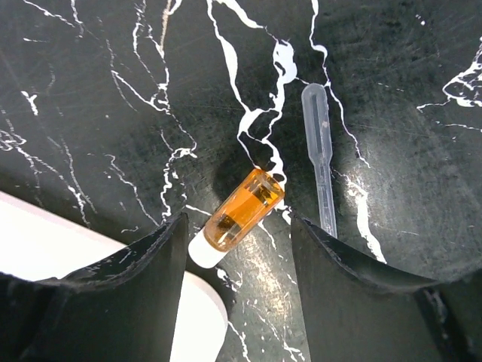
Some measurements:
Q1. Which of the plastic pipette seen at <320, 151> or the amber vial seen at <239, 214> is nearest the gripper's fingertips? Reply in plain English.
A1. It would be the amber vial.

